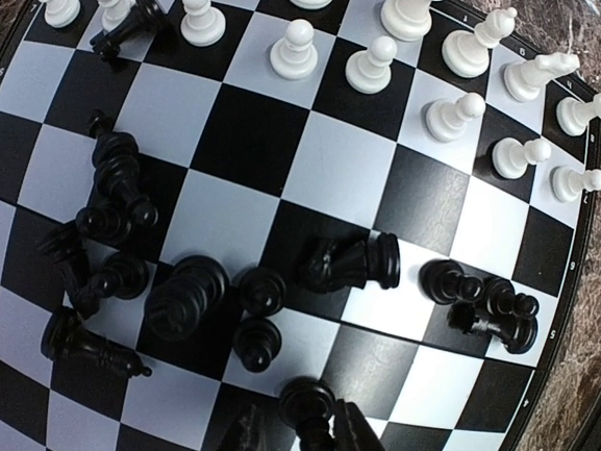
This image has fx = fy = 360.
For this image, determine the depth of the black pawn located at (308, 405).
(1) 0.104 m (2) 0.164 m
(1) 0.104 m
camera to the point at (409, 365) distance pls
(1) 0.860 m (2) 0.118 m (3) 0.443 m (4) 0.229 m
(2) 0.118 m
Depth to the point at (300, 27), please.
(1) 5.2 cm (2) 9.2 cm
(2) 9.2 cm
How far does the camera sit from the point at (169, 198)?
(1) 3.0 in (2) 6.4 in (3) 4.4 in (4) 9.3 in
(3) 4.4 in
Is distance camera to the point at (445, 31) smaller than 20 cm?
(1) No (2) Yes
(2) Yes
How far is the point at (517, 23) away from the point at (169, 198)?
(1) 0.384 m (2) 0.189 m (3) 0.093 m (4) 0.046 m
(2) 0.189 m
